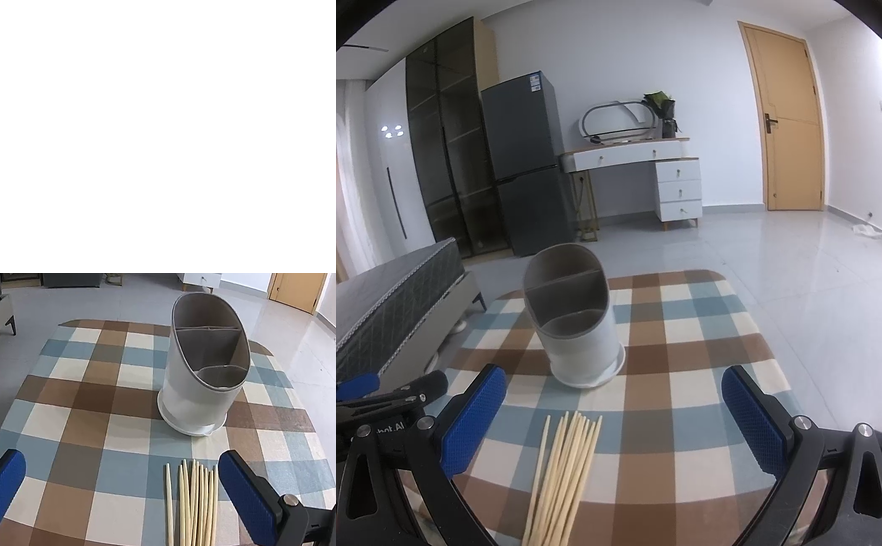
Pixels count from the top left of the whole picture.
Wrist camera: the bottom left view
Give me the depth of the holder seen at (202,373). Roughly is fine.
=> Approx. 27cm.
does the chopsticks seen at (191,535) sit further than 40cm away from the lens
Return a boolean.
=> False
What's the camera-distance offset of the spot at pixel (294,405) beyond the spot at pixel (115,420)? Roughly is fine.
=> Approx. 12cm.
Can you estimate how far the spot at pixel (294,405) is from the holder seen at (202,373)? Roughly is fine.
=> Approx. 31cm.
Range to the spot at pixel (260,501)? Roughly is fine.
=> Approx. 8cm.
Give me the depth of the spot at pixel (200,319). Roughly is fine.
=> Approx. 30cm.
